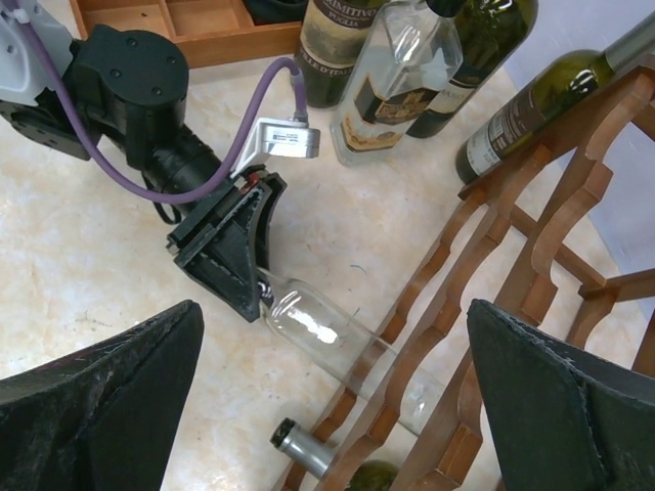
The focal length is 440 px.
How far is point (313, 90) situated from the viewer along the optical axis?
19.97 inches

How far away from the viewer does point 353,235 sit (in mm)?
510

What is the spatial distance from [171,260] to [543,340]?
1.352 feet

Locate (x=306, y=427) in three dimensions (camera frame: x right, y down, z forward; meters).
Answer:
(-0.021, 0.183, 0.445)

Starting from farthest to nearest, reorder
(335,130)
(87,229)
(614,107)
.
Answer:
(335,130)
(87,229)
(614,107)

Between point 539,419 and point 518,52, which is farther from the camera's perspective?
point 518,52

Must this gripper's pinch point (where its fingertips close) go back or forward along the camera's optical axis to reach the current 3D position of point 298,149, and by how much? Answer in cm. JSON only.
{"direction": "forward", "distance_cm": 19.8}

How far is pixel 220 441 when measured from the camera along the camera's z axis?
42.5 centimetres

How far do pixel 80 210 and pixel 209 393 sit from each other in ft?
0.732

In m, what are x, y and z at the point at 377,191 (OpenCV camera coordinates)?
(0.060, -0.065, 0.531)

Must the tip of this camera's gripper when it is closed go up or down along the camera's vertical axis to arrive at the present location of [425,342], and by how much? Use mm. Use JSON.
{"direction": "down", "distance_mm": 55}

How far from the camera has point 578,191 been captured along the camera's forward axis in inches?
10.75

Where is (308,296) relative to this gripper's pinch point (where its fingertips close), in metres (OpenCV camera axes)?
(-0.020, 0.027, 0.277)

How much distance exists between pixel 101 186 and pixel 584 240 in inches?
23.59

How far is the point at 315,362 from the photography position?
0.436 m

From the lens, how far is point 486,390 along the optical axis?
12.8 centimetres

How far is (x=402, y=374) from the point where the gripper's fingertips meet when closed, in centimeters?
22.1

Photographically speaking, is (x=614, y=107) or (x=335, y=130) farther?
(x=335, y=130)

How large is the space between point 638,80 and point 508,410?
1.013 feet

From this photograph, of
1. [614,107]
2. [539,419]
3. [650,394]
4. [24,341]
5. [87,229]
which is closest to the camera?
[650,394]

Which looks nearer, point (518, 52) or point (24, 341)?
point (24, 341)

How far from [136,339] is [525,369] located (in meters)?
0.091

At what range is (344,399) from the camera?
1.381ft

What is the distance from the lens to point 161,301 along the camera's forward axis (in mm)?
446

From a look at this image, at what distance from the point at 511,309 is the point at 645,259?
454mm

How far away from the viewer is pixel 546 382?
9.1 cm

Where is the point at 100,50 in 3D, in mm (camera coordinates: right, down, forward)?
(-150, -129, 298)
